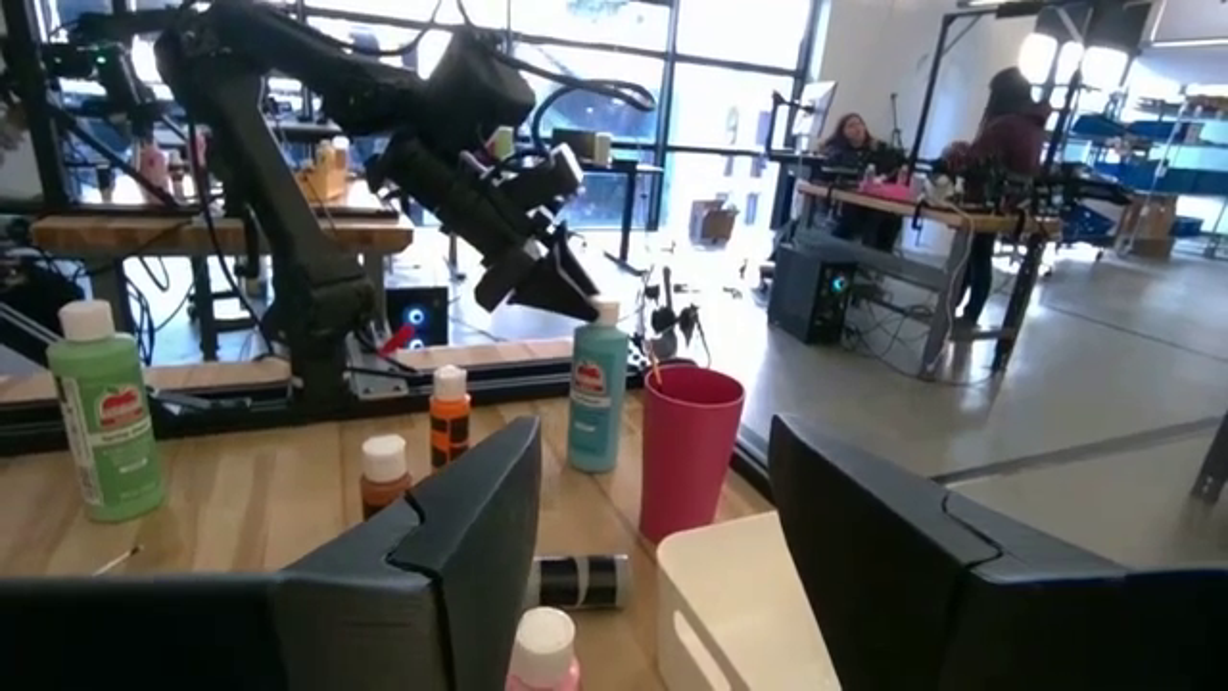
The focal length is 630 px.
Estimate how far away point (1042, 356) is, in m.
3.62
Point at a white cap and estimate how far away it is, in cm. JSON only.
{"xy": [87, 323], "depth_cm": 42.5}
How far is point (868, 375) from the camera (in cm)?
317.3
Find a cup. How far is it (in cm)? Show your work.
Location: (687, 384)
Endpoints: (643, 452), (730, 456)
Size in the image = sqrt((730 - 643)^2 + (456 - 452)^2) = 87 px
Real size ≈ 6.5 cm
Depth = focal length * real size / size in the image = 630 * 6.5 / 87 = 47.1 cm
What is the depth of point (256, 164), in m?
0.59
